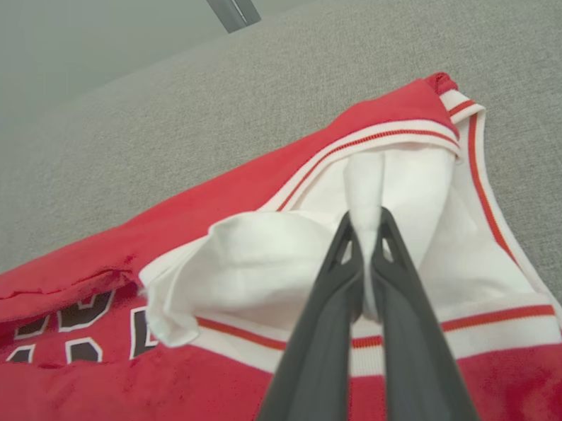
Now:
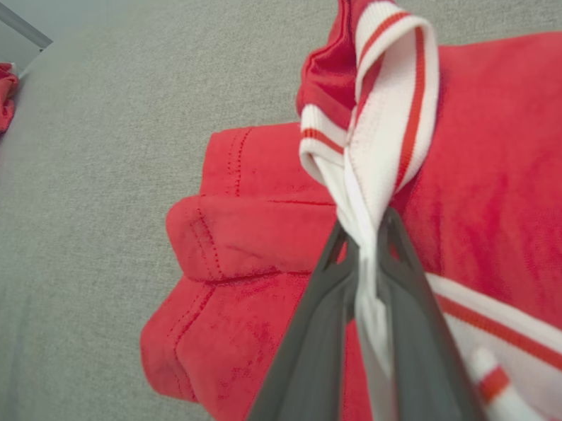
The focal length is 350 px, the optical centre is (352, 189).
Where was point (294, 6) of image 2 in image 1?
[128, 140]
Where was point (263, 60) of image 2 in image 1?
[98, 185]
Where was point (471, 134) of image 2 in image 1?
[190, 234]
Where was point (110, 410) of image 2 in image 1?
out of view
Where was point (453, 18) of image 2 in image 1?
[223, 148]
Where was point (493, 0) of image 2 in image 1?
[248, 134]
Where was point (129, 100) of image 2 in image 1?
out of view
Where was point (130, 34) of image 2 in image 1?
[2, 164]
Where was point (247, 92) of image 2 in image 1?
[82, 212]
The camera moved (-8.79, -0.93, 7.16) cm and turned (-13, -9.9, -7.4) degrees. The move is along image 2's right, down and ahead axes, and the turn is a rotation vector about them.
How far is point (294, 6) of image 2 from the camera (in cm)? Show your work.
In image 1: (128, 140)
Lens distortion: small
With the camera's turn undone = (128, 140) rotated by (13, 9.9, 7.4) degrees = (207, 39)
Disparity in x = 207 - 294 = -87 px
Pixels from centre = 207 - 352 = -145 px
Depth = (focal length * move right - pixels from centre * move ahead) / disparity = (350 * (-8.79) - (-145) * 7.16) / (-87) = (-3076.5 - (-1038.2)) / (-87) = -2038.3 / (-87) = 23.4 cm
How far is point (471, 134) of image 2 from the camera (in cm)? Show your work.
In image 1: (190, 234)
Lens distortion: small
With the camera's turn undone = (190, 234) rotated by (13, 9.9, 7.4) degrees = (259, 138)
Disparity in x = 259 - 471 = -212 px
Pixels from centre = 259 - 352 = -93 px
Depth = (focal length * move right - pixels from centre * move ahead) / disparity = (350 * (-8.79) - (-93) * 7.16) / (-212) = (-3076.5 - (-665.88)) / (-212) = -2410.62 / (-212) = 11.4 cm
